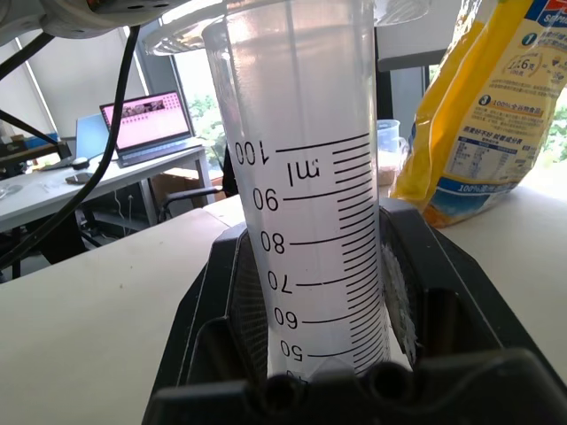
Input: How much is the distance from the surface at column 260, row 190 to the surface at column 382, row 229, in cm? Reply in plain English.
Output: I get 3.1 centimetres.
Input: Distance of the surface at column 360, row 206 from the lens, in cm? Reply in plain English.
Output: The camera is 7.4 centimetres from the surface at column 360, row 206.
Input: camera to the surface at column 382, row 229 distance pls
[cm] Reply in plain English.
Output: Around 8.2 centimetres.
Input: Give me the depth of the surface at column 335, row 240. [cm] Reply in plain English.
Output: Looks like 7.4 centimetres.
